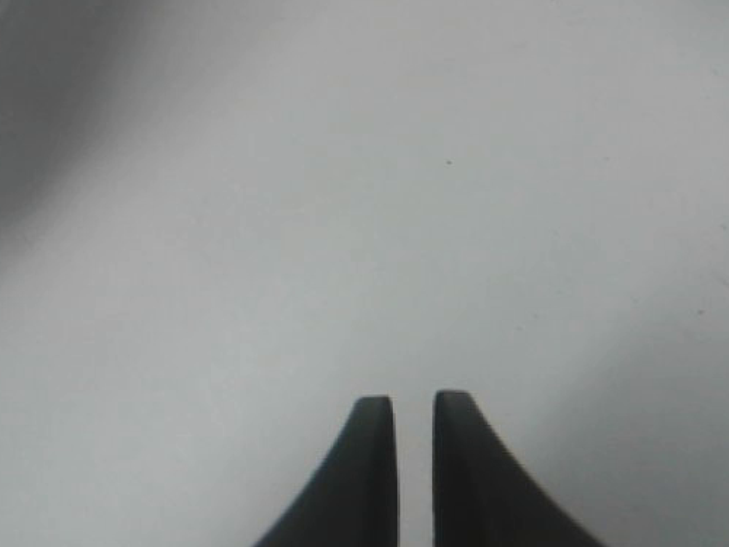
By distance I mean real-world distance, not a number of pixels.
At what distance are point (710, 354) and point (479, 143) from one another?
0.112m

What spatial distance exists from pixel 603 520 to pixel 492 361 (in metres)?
0.064

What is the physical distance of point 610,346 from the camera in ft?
0.835

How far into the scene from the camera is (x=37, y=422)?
0.886 ft

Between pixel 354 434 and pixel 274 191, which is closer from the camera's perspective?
pixel 354 434

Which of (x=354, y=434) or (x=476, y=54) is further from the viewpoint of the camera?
(x=476, y=54)

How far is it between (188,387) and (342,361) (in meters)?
0.057

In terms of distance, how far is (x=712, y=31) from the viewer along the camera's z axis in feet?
0.899

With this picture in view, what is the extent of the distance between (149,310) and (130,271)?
0.017 meters

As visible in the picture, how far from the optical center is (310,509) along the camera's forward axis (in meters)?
0.081

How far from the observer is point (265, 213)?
0.280m

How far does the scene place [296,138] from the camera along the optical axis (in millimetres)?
284

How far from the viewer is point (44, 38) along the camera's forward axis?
30.5cm

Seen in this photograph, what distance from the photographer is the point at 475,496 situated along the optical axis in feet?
0.278

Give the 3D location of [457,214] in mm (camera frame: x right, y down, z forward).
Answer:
(35, -22, 268)

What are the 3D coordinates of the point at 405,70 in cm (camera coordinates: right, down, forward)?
(1.6, -8.0, 28.3)

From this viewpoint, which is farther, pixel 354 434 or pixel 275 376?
pixel 275 376

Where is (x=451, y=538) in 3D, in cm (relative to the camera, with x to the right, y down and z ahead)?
(1.0, 3.1, 8.5)

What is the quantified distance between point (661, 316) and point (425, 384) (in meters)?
0.088

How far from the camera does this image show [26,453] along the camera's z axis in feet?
0.878

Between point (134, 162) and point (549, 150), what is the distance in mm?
160
